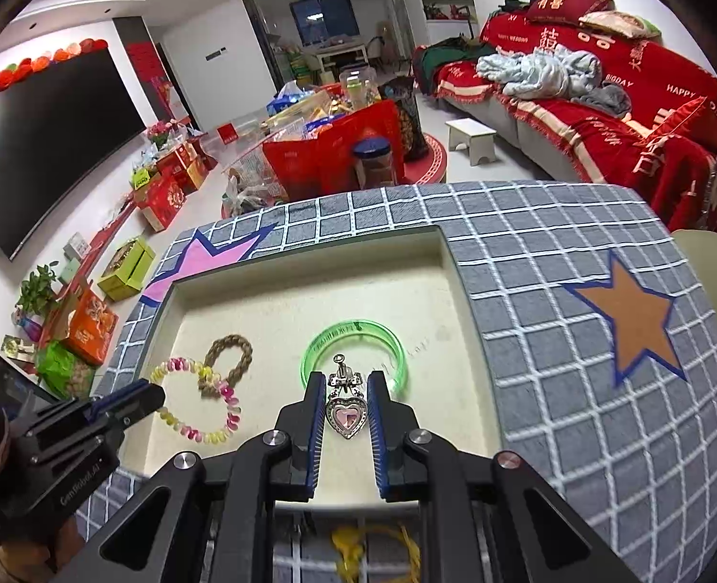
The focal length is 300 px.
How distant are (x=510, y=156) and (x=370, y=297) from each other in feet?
5.501

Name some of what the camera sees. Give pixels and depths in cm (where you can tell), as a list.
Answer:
- yellow cord (376, 562)
- heart pendant (347, 414): 11.9 cm
- counter (568, 363): 17.7 cm

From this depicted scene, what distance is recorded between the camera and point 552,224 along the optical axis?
273 mm

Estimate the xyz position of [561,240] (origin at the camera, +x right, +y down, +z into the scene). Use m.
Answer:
(0.216, -0.057, 0.256)

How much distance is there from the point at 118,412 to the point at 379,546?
0.180 meters

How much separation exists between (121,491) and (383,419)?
0.934ft

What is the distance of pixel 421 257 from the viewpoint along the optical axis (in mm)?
264

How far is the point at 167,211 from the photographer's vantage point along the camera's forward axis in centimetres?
183.0

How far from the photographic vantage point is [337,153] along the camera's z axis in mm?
619

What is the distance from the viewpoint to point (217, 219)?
5.478 feet

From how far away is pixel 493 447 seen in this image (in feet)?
0.463

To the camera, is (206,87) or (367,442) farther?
(206,87)

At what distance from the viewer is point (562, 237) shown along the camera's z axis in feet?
0.846

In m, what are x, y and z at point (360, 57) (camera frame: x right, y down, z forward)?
(0.100, -4.323, 4.170)

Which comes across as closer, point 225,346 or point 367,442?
point 367,442

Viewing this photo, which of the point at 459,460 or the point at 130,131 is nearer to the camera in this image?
the point at 459,460

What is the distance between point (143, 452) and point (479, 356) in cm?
29.2

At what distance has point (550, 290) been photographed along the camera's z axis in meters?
0.221
